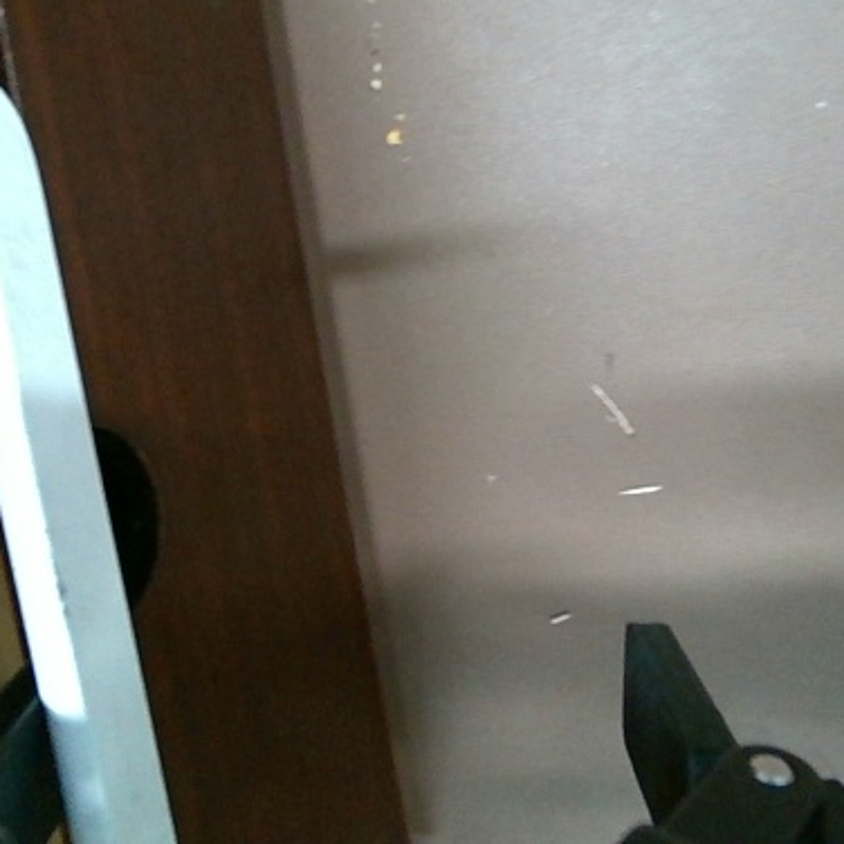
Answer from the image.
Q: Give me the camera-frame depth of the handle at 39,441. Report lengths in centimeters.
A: From where the picture was taken, the handle at 39,441 is about 11.9 cm away.
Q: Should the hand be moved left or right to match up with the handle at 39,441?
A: Horizontally, the handle at 39,441 is offset from the gripper to the left.
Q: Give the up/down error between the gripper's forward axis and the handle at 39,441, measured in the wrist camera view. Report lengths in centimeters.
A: In the wrist view, the vertical jog that puts the tool tip in line with the handle at 39,441 is 4.9 cm up.
